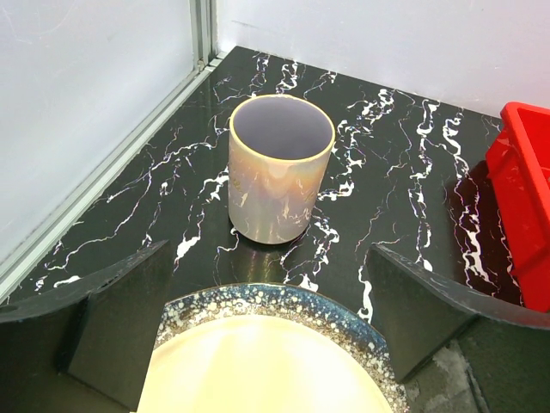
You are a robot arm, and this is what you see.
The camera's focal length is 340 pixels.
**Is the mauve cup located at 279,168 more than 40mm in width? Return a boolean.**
true

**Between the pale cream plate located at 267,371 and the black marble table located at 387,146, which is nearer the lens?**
the pale cream plate

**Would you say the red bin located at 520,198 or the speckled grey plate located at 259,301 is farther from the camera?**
the red bin

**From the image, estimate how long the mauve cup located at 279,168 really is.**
approximately 138mm

